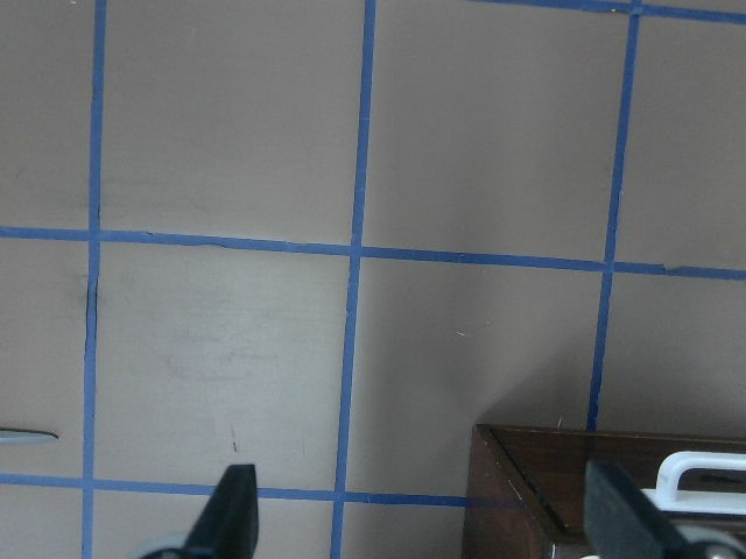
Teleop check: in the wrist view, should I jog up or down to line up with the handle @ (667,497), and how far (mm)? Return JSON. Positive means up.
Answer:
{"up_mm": -108}
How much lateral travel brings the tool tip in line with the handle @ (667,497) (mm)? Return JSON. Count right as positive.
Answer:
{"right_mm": 182}
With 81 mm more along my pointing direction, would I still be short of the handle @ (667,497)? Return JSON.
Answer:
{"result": true}
